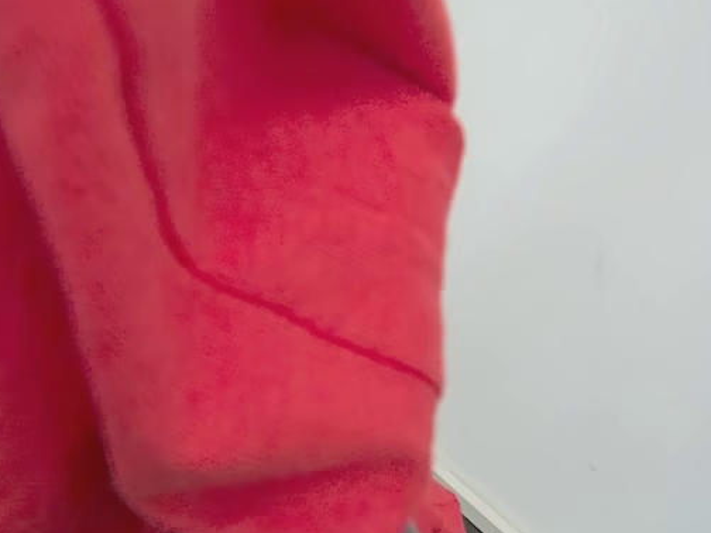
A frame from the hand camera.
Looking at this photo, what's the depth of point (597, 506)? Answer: It's roughly 68.0 cm from the lens.
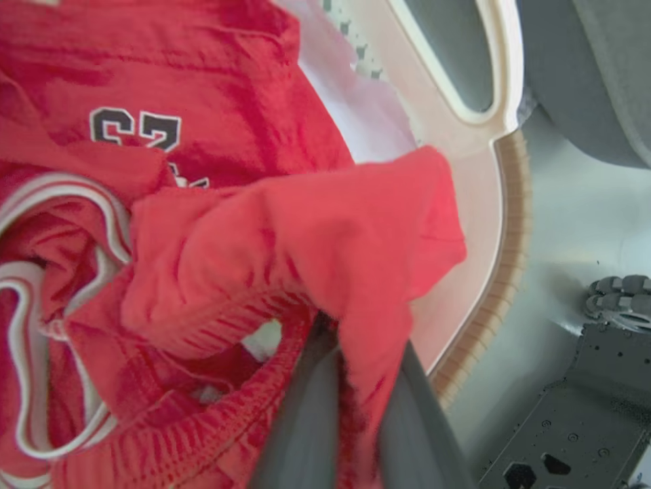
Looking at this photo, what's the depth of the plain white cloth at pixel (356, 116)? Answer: It's roughly 18.0 cm from the lens.
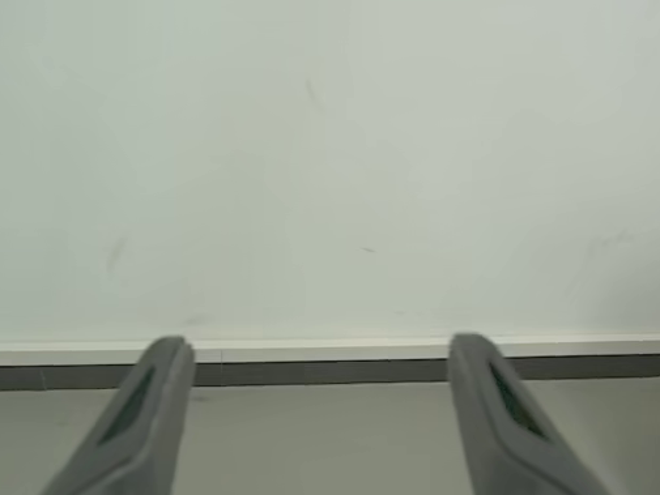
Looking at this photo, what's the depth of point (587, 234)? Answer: It's roughly 77.1 cm from the lens.
